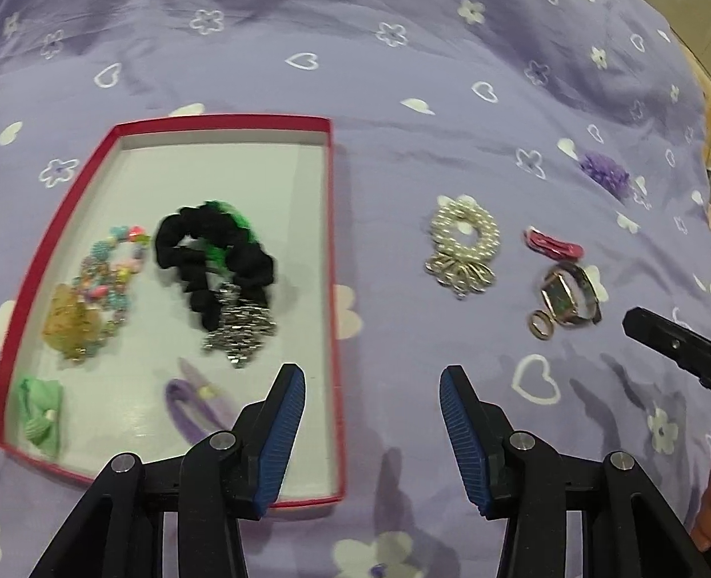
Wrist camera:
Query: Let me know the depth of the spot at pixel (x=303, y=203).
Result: From the viewpoint of this photo, the spot at pixel (x=303, y=203) is 26.0 centimetres away.
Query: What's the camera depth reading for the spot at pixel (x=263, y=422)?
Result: The camera's distance to the spot at pixel (x=263, y=422) comes out to 8.9 centimetres.
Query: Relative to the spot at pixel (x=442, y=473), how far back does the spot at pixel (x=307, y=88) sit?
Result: The spot at pixel (x=307, y=88) is farther from the camera than the spot at pixel (x=442, y=473) by 16.2 centimetres.
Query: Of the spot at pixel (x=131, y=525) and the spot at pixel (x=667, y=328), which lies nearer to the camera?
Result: Checking the spot at pixel (x=131, y=525) against the spot at pixel (x=667, y=328), the one with less depth is the spot at pixel (x=131, y=525).
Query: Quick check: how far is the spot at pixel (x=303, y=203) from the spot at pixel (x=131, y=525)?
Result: Taking depth into account, the spot at pixel (x=303, y=203) and the spot at pixel (x=131, y=525) are 23.9 centimetres apart.
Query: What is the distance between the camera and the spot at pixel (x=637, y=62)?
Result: As far as I can tell, the spot at pixel (x=637, y=62) is 39.7 centimetres from the camera.
